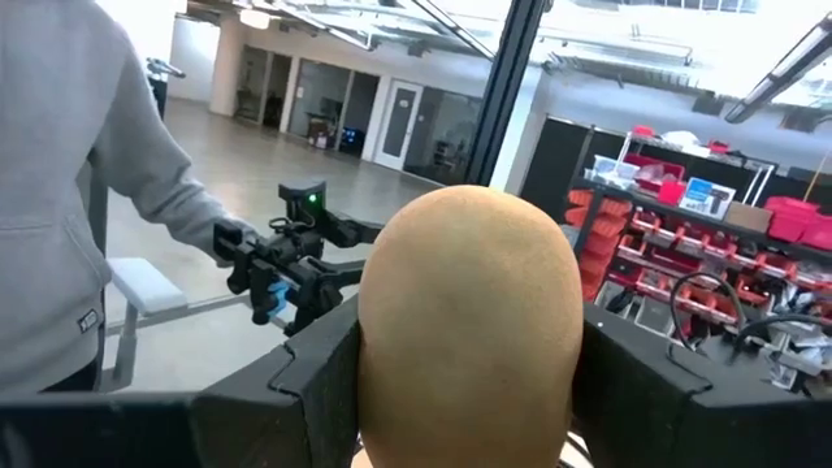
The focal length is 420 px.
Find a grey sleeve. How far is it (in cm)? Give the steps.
Pixel: (143, 163)
Edges: (113, 189), (182, 149)
Span in the image = √((182 − 113)² + (189 − 149)²) = 80 px
True span ≈ 11.3 cm
Distance from the camera = focal length × true span ÷ span in the image = 420 × 11.3 ÷ 80 = 59.3 cm
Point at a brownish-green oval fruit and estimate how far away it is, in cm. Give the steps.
Pixel: (472, 312)
Edges: (362, 327), (581, 327)
Span in the image = 581 − 362 = 219 px
True span ≈ 4.2 cm
Distance from the camera = focal length × true span ÷ span in the image = 420 × 4.2 ÷ 219 = 8.1 cm
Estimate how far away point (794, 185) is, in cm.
340.6
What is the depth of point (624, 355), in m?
0.07
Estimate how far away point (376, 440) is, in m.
0.08
